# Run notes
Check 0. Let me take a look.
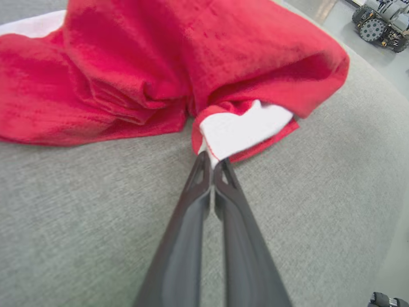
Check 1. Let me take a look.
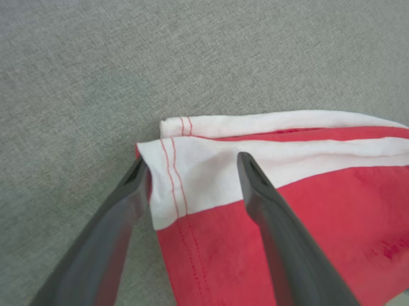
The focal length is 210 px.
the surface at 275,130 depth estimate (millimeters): 154
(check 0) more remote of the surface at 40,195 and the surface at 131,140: surface at 131,140
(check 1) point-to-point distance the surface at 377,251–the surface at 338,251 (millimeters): 41
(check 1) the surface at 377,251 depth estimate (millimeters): 176
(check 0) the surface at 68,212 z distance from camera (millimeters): 100
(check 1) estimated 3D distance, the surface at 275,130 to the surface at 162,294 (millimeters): 132
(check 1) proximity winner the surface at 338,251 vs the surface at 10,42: surface at 10,42
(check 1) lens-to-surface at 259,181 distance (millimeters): 89
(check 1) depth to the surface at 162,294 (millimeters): 126
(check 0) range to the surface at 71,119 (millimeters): 107
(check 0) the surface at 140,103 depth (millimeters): 114
